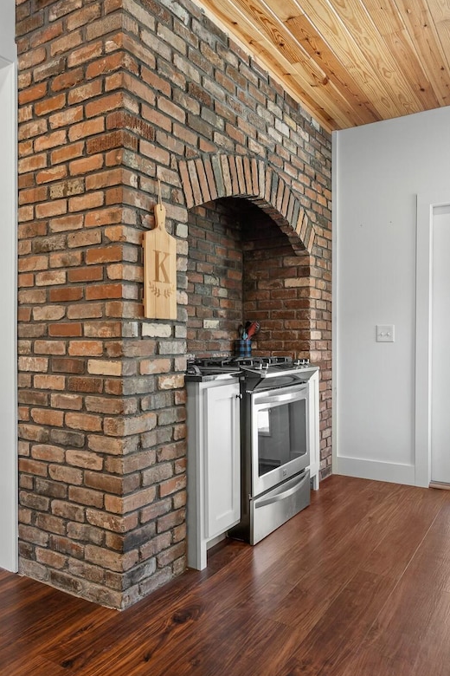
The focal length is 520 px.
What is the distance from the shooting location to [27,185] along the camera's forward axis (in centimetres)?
223

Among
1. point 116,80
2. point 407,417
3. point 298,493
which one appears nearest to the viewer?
point 116,80

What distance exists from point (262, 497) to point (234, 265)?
170 centimetres

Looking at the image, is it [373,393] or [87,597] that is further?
[373,393]

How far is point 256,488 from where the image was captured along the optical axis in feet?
8.55

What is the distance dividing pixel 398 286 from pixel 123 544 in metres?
2.63

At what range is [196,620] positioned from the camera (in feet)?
6.21

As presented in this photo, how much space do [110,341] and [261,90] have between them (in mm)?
1836

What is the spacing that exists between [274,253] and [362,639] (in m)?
2.48

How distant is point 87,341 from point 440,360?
255 cm

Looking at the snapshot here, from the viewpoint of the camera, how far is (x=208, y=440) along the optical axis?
7.58 feet

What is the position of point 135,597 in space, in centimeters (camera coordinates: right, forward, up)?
(-34, 200, -99)

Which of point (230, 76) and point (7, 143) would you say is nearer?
point (7, 143)

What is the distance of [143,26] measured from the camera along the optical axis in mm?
2048

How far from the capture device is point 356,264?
3833mm

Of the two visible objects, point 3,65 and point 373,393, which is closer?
point 3,65

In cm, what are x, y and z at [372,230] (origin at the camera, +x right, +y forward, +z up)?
(106, 378, 77)

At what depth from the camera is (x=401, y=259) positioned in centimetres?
368

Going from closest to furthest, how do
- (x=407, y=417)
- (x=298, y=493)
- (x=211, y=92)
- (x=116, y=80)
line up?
(x=116, y=80) → (x=211, y=92) → (x=298, y=493) → (x=407, y=417)

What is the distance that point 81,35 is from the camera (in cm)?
206

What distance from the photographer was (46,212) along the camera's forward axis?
2.16 m

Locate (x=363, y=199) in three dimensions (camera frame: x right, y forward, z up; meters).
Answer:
(1.00, 3.81, 1.00)

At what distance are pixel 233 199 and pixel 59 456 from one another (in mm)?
2200
